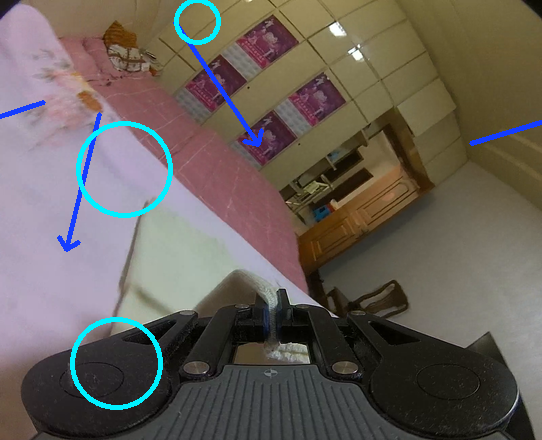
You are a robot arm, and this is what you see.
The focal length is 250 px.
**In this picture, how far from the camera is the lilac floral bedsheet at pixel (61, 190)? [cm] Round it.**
approx. 19cm

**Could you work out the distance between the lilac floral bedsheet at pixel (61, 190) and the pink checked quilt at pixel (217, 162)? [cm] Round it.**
approx. 130cm

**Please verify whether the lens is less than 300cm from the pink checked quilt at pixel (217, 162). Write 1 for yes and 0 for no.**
1

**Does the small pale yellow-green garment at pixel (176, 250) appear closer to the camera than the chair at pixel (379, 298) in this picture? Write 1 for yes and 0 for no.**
1

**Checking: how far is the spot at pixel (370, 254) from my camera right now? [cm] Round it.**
approx. 304cm

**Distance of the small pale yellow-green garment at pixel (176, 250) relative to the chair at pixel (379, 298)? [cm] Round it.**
approx. 271cm

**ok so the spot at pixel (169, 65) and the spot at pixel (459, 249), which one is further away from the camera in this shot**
the spot at pixel (459, 249)

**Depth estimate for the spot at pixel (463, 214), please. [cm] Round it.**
approx. 233cm

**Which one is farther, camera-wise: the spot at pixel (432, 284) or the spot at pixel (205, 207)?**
the spot at pixel (432, 284)

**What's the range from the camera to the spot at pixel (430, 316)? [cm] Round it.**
approx. 203cm

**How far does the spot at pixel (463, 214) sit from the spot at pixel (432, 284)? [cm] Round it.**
approx. 98cm

